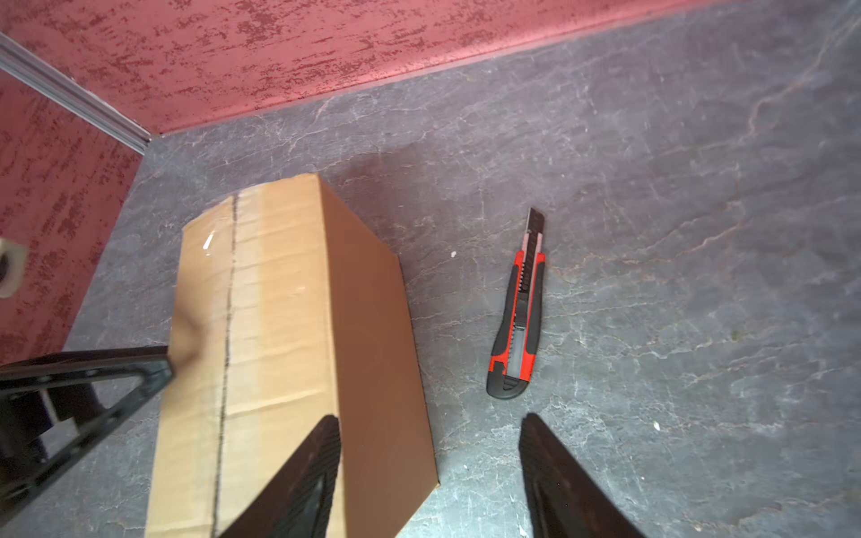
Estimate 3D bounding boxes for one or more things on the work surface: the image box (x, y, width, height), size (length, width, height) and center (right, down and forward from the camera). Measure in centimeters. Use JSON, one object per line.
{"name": "red black utility knife", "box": [487, 208, 59, 191], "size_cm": [18.0, 3.7, 1.7], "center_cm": [9.5, 3.0, 30.8]}

